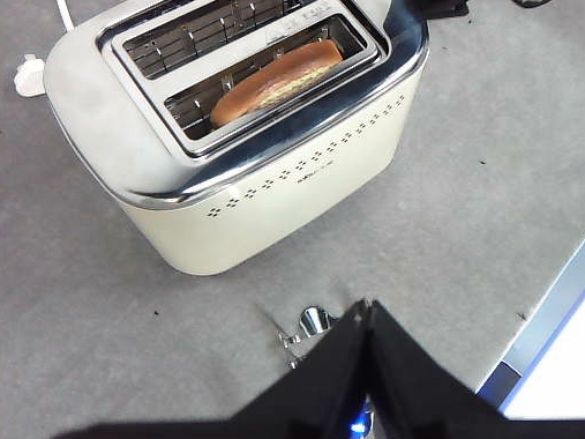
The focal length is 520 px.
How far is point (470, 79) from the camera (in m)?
0.586
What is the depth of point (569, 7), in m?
0.642
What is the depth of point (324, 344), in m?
0.104
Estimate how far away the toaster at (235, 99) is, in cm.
35.2
